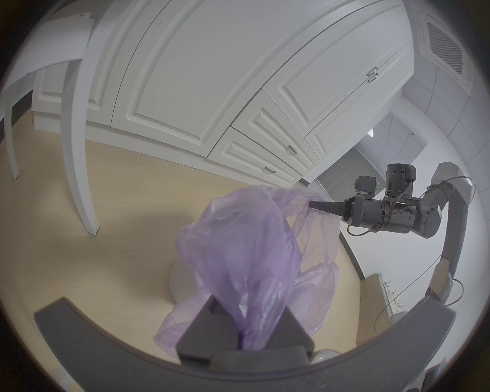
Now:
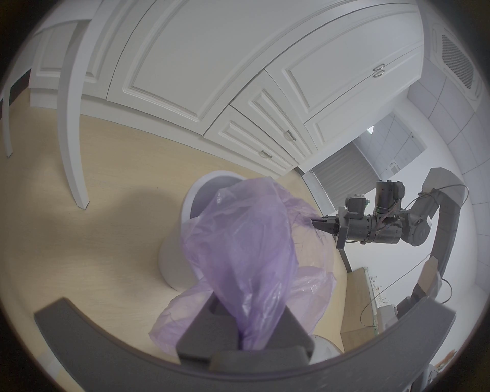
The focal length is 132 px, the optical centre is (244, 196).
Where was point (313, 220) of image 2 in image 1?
moved
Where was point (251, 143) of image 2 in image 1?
[254, 161]
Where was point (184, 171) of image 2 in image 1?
[190, 193]
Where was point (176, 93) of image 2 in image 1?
[179, 118]
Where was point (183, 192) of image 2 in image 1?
[191, 214]
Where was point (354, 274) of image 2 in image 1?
[368, 281]
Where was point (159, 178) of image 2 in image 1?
[166, 202]
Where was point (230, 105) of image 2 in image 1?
[231, 126]
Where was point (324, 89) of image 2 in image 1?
[321, 101]
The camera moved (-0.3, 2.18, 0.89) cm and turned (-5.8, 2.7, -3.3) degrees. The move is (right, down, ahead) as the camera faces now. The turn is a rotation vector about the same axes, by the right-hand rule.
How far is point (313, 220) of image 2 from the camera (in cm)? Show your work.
Same point in image 1: it moved, so can't triangulate
Estimated depth ≈ 25.9 cm
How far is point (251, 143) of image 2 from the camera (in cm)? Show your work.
Same point in image 1: (254, 161)
Lens distortion: small
Corrected for the turn = (254, 161) rotated by (5.8, -2.7, 3.3) degrees = (250, 147)
Shift in y = 147 - 143 = 4 px, too small to triangulate
Estimated depth ≈ 67.3 cm
